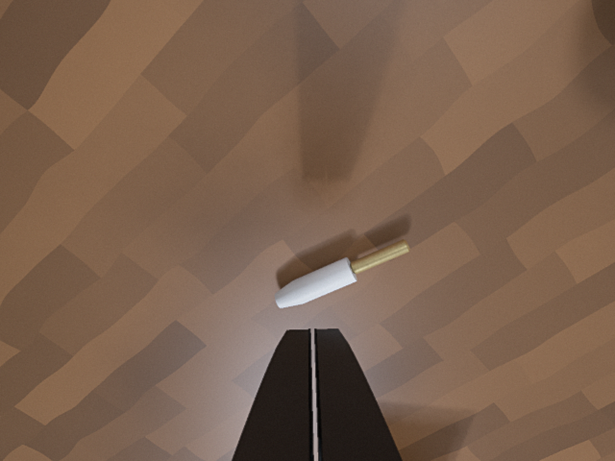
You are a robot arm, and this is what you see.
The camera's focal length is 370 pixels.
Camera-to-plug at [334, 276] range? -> roughly 10.8 centimetres
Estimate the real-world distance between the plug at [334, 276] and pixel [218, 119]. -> roughly 5.4 centimetres
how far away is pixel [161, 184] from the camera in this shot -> roughly 10.5 centimetres
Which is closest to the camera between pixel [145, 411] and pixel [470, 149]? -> pixel [470, 149]
